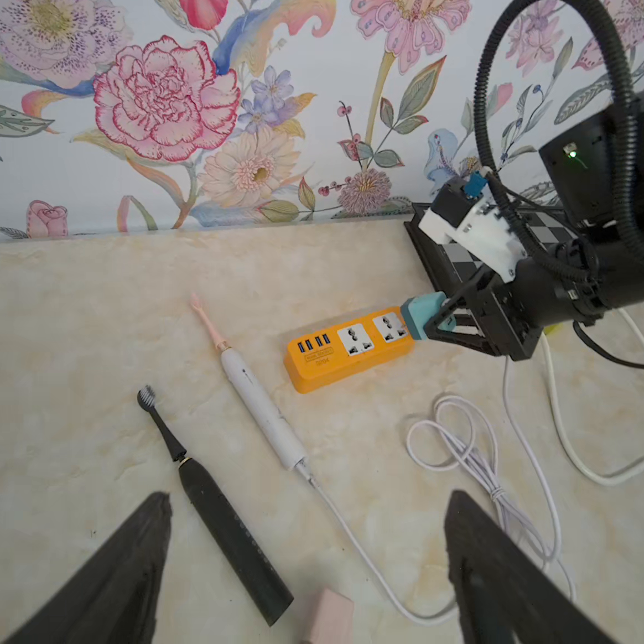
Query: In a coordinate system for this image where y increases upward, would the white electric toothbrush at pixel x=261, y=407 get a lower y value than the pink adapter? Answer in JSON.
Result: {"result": "no"}
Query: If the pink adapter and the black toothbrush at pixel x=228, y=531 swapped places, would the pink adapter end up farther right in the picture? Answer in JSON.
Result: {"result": "no"}
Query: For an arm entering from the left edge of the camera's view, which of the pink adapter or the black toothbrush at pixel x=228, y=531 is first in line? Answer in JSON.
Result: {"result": "the black toothbrush"}
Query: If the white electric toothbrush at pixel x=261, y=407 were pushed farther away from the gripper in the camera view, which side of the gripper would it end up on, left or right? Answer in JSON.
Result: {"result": "left"}
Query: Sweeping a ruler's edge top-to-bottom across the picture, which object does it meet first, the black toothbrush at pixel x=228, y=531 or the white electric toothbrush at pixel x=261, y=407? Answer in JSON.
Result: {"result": "the white electric toothbrush"}
